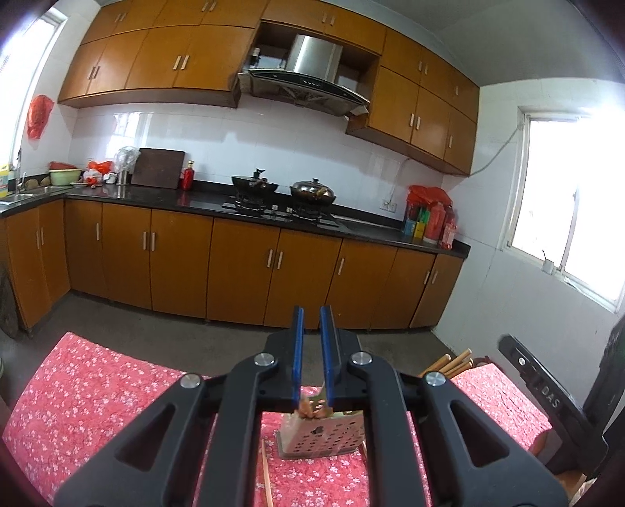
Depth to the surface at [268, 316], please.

1.515 metres

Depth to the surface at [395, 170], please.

1.975 metres

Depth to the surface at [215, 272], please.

1.325 metres

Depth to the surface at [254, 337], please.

1.472 metres

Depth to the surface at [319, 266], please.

1.470 metres

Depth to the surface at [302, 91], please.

1.314 metres

